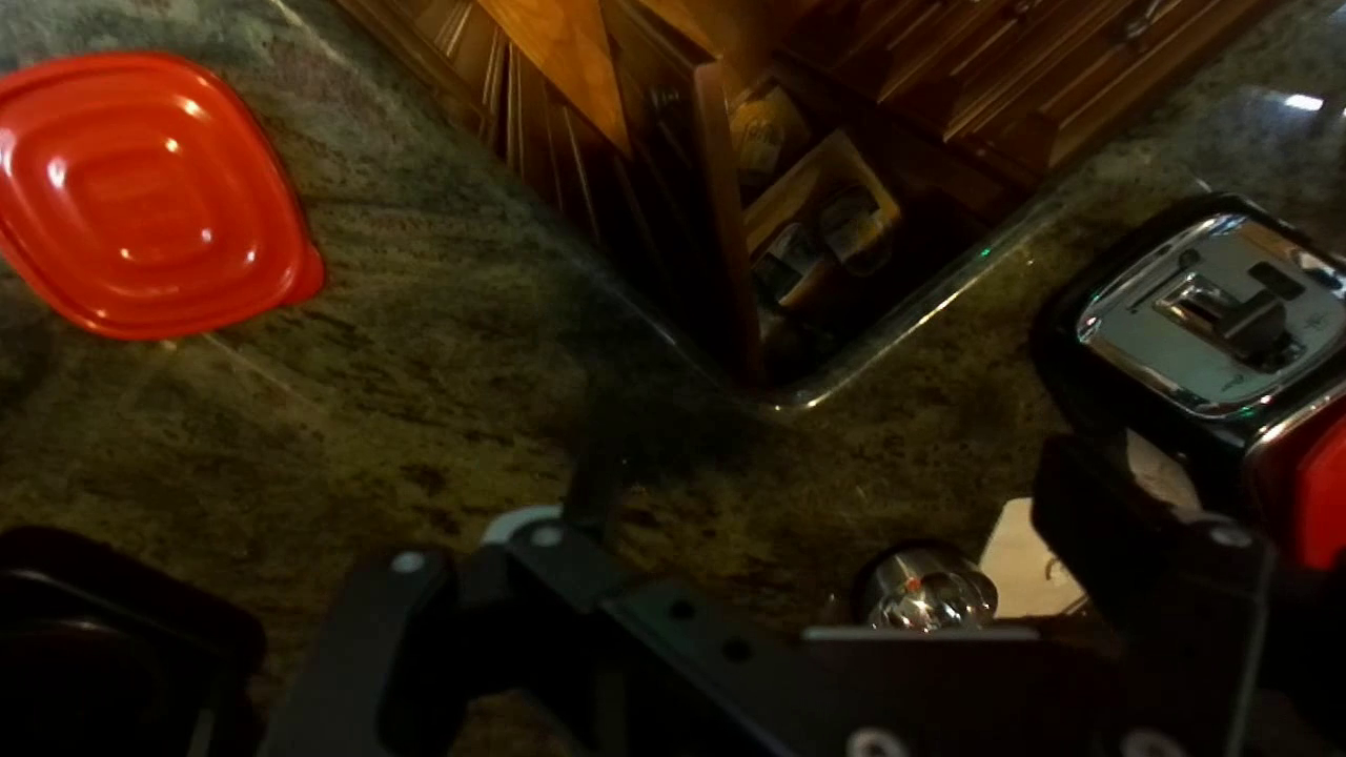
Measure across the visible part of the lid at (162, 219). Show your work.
Actual span ≈ 16.6 cm
Opposite edges: (162, 54), (162, 339)
Apparent span = 339 − 54 = 285 px
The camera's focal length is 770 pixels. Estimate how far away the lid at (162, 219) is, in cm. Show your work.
Depth = focal length × actual span ÷ apparent span = 770 × 16.6 ÷ 285 = 44.8 cm
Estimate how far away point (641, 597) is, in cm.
9.4
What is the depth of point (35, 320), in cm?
46.8
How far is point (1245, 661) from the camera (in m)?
0.083
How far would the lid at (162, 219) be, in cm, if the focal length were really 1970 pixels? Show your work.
Depth = focal length × actual span ÷ apparent span = 1970 × 16.6 ÷ 285 = 114.7 cm
